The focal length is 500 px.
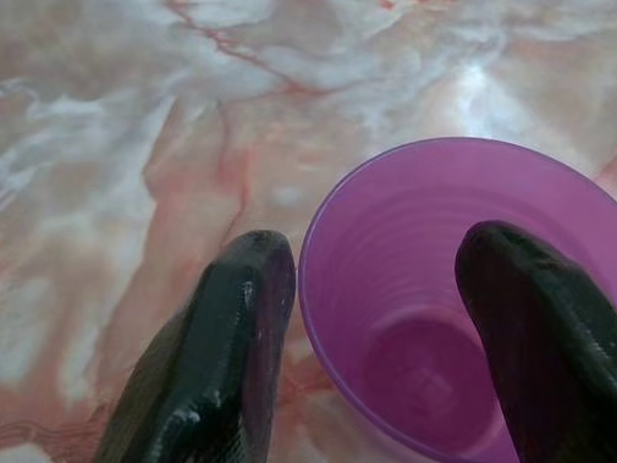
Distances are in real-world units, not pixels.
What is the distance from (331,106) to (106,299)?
0.432 feet

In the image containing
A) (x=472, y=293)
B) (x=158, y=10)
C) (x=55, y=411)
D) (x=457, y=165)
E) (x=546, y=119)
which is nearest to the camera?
(x=472, y=293)

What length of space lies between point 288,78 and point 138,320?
0.140 metres

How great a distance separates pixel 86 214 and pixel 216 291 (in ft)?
0.538

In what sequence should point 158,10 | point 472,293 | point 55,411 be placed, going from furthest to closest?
1. point 158,10
2. point 55,411
3. point 472,293

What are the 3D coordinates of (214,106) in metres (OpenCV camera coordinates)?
(-0.047, -0.062, 0.245)

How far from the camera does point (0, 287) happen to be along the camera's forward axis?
0.643ft

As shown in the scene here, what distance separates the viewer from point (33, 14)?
303 mm

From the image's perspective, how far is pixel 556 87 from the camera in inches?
9.32

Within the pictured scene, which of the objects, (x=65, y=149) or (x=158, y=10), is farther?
(x=158, y=10)

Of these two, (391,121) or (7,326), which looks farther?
(391,121)

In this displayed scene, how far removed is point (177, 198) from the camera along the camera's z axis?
0.214m

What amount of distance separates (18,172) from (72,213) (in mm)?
40

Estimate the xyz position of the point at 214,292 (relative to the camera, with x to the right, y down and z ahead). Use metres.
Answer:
(-0.013, 0.009, 0.071)

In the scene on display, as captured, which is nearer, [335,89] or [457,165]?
[457,165]

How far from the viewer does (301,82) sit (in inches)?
9.86

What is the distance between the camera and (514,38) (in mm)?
259

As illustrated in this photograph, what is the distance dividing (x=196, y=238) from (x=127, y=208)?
3.6 cm

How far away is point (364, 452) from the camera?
15.3 cm

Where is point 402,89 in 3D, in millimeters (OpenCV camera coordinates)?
(47, -71, 243)

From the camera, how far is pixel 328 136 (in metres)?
0.228

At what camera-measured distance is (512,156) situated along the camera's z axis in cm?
12.2

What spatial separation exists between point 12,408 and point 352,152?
0.521ft
